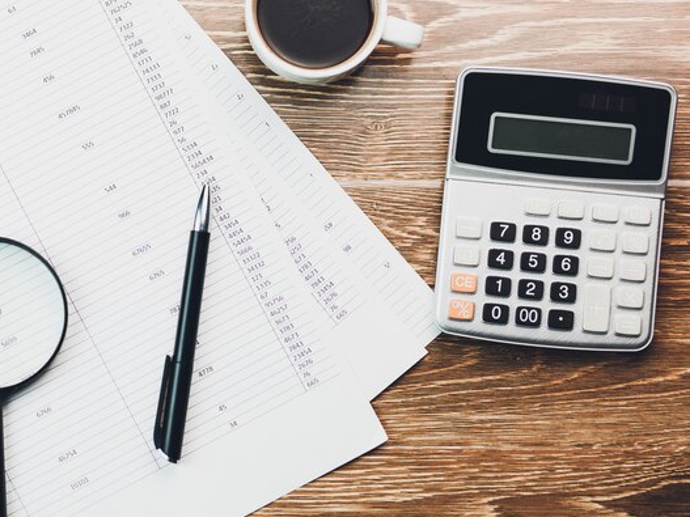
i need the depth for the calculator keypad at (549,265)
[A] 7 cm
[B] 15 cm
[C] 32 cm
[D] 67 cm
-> D
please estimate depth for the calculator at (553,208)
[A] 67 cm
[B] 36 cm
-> A
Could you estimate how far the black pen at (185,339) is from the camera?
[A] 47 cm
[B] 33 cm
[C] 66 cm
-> C
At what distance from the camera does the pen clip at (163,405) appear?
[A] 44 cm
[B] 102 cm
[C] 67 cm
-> C
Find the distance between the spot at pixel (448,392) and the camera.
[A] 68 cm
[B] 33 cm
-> A
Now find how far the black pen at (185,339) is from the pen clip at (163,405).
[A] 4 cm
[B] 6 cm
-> A
